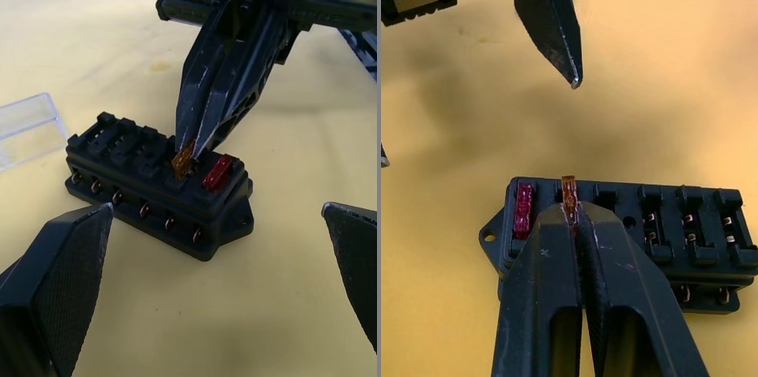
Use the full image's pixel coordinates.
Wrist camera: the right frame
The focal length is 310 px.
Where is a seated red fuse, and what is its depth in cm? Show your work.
Pixel: (524, 209)
Edges: (521, 239), (525, 183)
Size in the image = √((525 - 521)² + (239 - 183)²) = 56 px
Actual size ≈ 2.2 cm
Depth = focal length · actual size / size in the image = 310 · 2.2 / 56 = 12.2 cm
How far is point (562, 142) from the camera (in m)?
0.167
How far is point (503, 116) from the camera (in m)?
0.173
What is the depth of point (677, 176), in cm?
15.8
